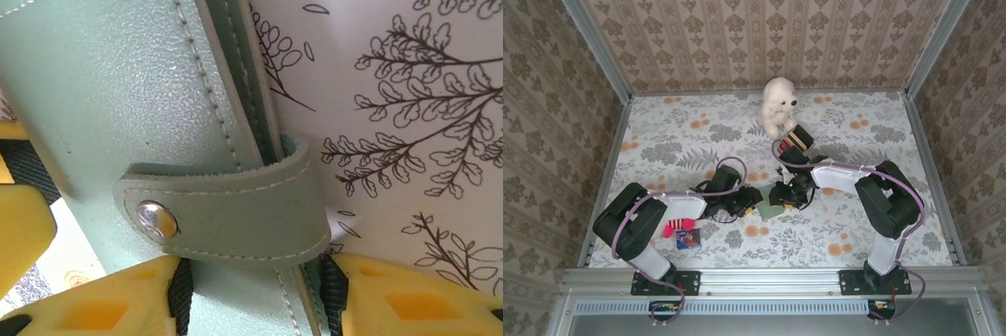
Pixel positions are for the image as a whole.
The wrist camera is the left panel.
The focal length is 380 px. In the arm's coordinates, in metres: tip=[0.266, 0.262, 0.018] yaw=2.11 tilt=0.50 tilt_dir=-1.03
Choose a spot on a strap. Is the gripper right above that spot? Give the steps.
Strap: pixel (232, 214)
Spot straight below the gripper: (258, 270)
Gap right in the image ≈ 0.002 m
Gap up in the image ≈ 0.028 m
Image right, in the arm's axes = (cos(yaw), sin(yaw)) = (cos(2.11), sin(2.11)) = (-0.513, 0.858)
Image up, in the arm's axes = (-sin(yaw), cos(yaw)) = (-0.858, -0.513)
Move = gap right * image right + gap up * image up = 0.002 * (-0.513, 0.858) + 0.028 * (-0.858, -0.513) = (-0.025, -0.013) m
Goal = tip + move = (0.266, 0.262) + (-0.025, -0.013) = (0.241, 0.249) m
Distance to move = sqrt((-0.025)^2 + (-0.013)^2) = 0.028 m
Lined up (within 0.02 m)? 0.028 >= 0.02, so no
